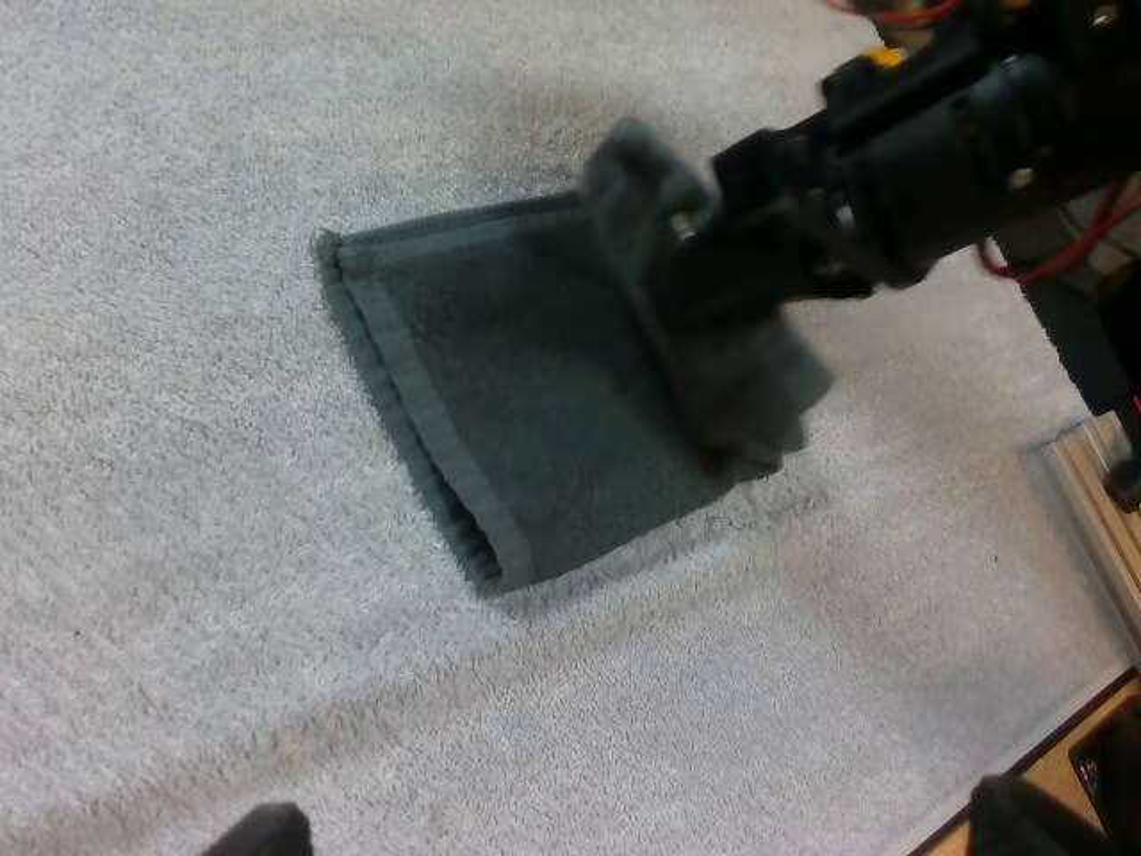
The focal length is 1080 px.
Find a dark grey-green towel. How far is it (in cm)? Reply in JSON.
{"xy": [501, 352], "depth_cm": 40.4}
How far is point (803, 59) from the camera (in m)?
0.585
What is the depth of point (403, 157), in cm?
41.3
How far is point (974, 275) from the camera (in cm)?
61.4
